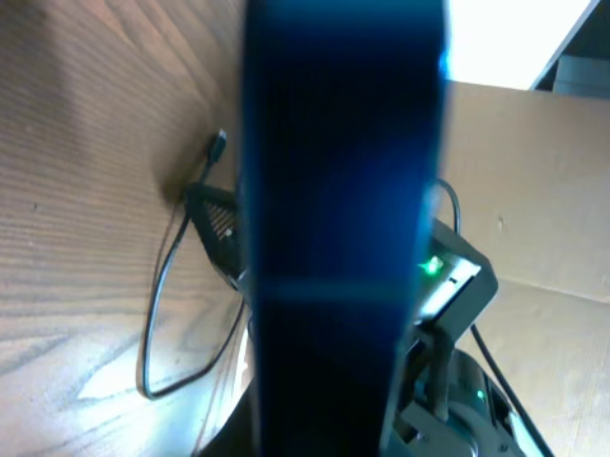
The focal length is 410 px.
1. whats closer to the camera point <113, 152> or point <465, 198>
1. point <465, 198>
2. point <113, 152>
2. point <113, 152>
2. Point <31, 394>: less than 36cm from camera?
1. No
2. Yes
2. Yes
3. Which lies at a shorter distance from the camera: point <472, 102> or point <142, 245>?
1. point <472, 102>
2. point <142, 245>
2. point <142, 245>
4. Give the depth of point <200, 93> relative to the camera.
1. 58.0cm
2. 32.7cm
3. 102.8cm
2. 32.7cm
